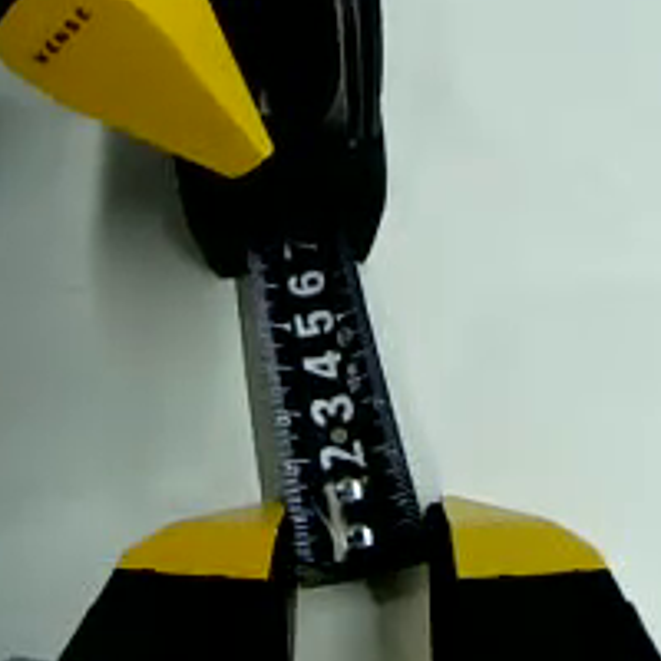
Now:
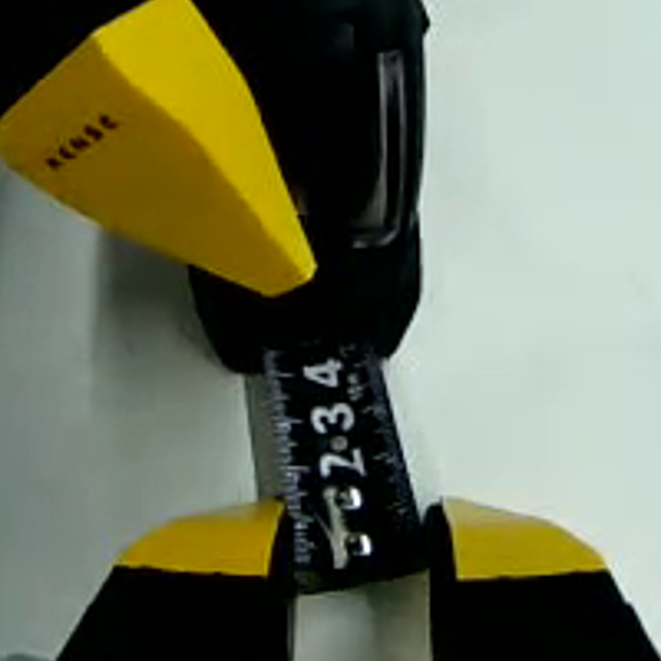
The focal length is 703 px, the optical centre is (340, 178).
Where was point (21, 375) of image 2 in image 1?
[25, 314]
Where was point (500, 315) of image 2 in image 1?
[478, 245]
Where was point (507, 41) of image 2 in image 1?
out of view
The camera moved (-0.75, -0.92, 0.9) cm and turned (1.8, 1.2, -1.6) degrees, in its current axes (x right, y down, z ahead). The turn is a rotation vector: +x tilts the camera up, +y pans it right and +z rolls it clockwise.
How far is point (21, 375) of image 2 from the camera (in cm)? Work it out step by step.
Match in image 1: (25, 314)
Lens distortion: too large to triangulate
Estimated depth ≈ 14.2 cm
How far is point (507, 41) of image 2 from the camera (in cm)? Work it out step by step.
Match in image 1: out of view, so can't triangulate
Estimated depth ≈ 22.0 cm
